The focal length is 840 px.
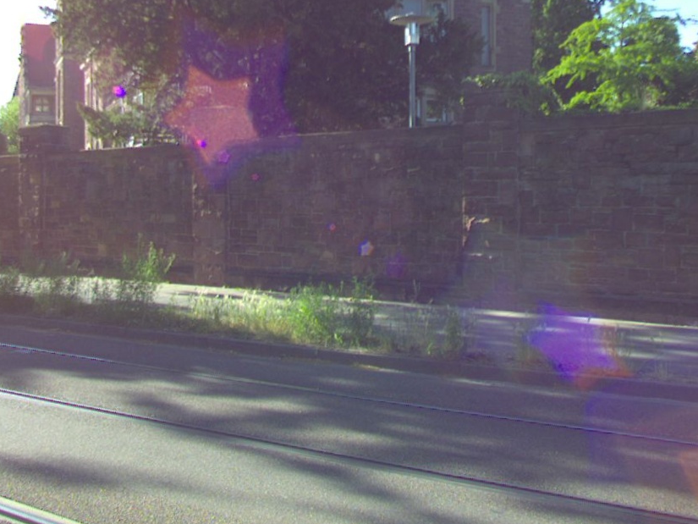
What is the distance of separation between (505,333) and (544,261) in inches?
70.1

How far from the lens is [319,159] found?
39.7 feet

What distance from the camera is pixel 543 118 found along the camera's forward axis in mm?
10202

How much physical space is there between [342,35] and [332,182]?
19.2 ft

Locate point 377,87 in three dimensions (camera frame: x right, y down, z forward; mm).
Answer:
(639, -3888, 19217)

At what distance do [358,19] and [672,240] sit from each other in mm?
9568

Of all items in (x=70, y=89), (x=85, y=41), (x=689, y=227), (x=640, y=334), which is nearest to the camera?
(x=640, y=334)

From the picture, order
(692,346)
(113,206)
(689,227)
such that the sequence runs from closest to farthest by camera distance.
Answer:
(692,346) → (689,227) → (113,206)

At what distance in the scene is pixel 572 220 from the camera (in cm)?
1012

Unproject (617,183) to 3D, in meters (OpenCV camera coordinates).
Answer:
(3.01, -0.88, 9.78)

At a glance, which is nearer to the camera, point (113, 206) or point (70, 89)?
point (113, 206)

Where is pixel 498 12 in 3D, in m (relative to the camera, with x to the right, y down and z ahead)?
(6.63, -10.82, 37.38)

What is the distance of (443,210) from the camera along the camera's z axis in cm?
1104

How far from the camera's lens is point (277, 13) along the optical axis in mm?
17916

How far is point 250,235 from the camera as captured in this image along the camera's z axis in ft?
42.4

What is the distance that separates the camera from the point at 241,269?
13.1 metres

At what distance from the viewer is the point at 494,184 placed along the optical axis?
10.5 metres

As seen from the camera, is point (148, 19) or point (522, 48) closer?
point (148, 19)

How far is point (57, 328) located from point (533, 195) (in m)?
5.99

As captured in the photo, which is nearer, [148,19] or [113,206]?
[113,206]

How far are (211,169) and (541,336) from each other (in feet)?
20.4

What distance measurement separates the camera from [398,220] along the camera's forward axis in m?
11.4

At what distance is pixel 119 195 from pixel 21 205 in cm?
276
